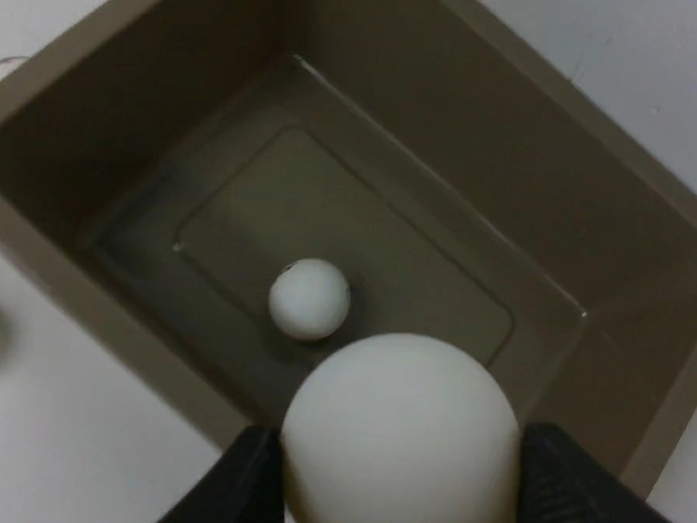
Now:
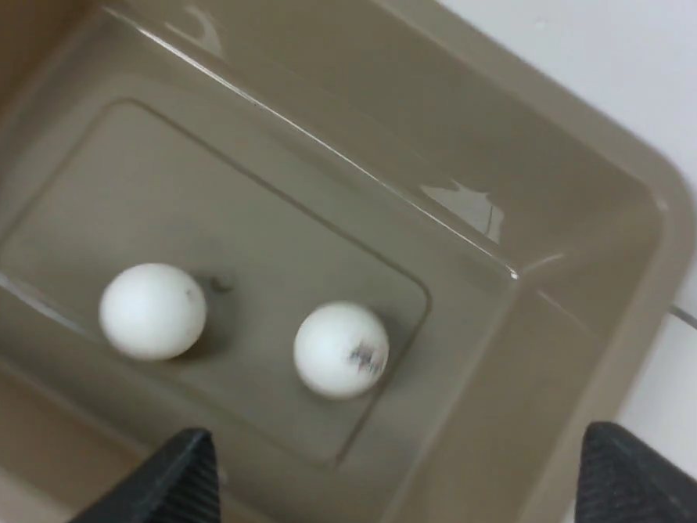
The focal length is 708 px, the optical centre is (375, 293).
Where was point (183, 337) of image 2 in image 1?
[333, 323]
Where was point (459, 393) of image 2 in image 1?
[533, 407]
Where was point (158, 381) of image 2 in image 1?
[296, 356]
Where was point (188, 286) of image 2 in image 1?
[344, 279]
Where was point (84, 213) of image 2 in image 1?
[254, 210]
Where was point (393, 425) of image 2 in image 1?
hidden
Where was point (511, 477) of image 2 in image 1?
hidden
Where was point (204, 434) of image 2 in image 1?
on the gripper
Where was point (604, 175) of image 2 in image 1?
[689, 241]
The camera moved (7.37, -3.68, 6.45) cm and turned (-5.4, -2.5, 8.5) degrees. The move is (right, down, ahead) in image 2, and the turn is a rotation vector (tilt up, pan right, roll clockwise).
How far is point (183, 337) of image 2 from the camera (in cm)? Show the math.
In image 1: (333, 323)
Lens distortion: small
Without the rotation = (333, 323) rotated by (5.4, 2.5, -8.5) degrees = (364, 260)
Parallax in x = 364 − 183 = 181 px
Pixels from centre = 364 − 375 = -11 px
Depth = (focal length × move right − pixels from centre × move ahead) / parallax = (708 × 7.37 − (-11) × 6.45) / 181 = (5217.96 − (-70.95)) / 181 = 5288.91 / 181 = 29.2 cm
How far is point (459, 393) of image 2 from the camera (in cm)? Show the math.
In image 1: (533, 407)
Lens distortion: small
Without the rotation = (533, 407) rotated by (5.4, 2.5, -8.5) degrees = (574, 314)
Parallax in x = 574 − 459 = 115 px
Pixels from centre = 574 − 375 = 199 px
Depth = (focal length × move right − pixels from centre × move ahead) / parallax = (708 × 7.37 − 199 × 6.45) / 115 = (5217.96 − 1283.55) / 115 = 3934.41 / 115 = 34.2 cm
